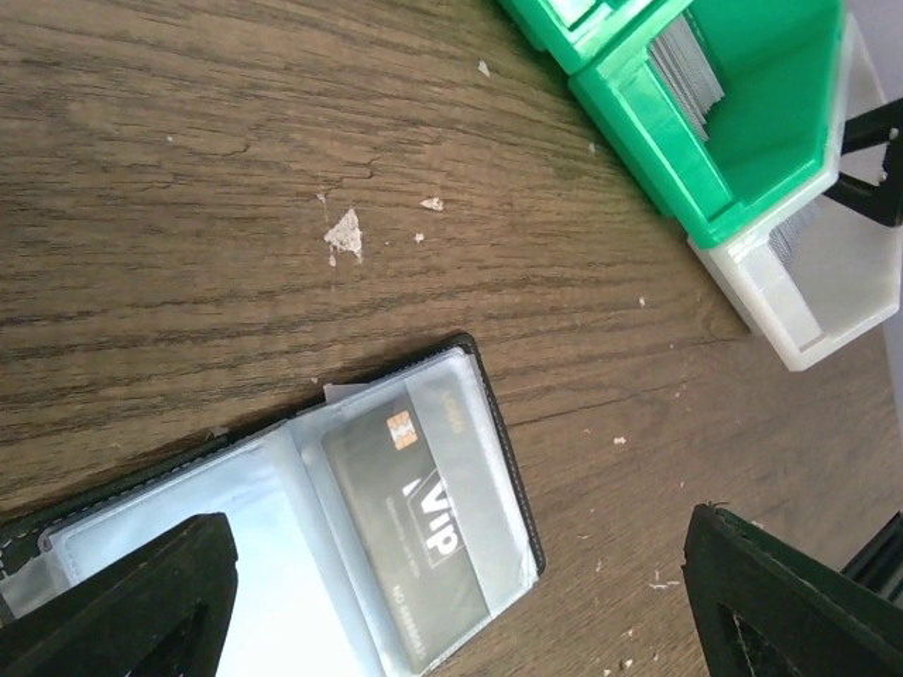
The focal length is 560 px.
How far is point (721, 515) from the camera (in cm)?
8.5
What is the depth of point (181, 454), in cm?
14.9
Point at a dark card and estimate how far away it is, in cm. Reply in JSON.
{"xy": [381, 459], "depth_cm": 17.7}
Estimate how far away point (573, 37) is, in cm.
23.2
